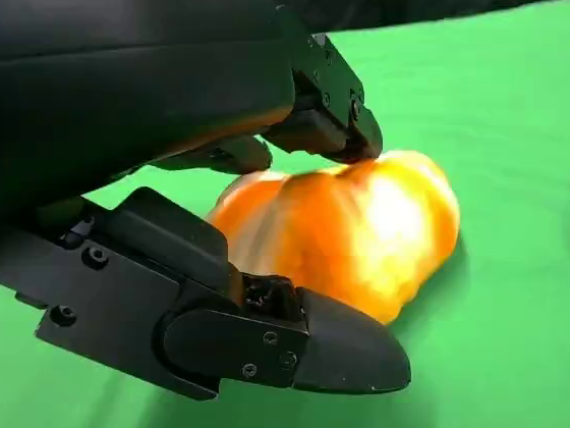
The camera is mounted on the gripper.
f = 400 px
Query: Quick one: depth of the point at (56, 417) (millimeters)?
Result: Approximately 154 millimeters
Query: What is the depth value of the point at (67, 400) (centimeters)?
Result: Approximately 15.8 centimeters
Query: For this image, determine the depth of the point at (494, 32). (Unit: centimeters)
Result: Approximately 33.3 centimeters
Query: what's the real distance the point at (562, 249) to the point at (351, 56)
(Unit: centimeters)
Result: Approximately 27.3 centimeters
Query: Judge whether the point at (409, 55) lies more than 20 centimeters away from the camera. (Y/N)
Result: Y
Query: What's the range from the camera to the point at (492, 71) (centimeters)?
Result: Approximately 28.2 centimeters
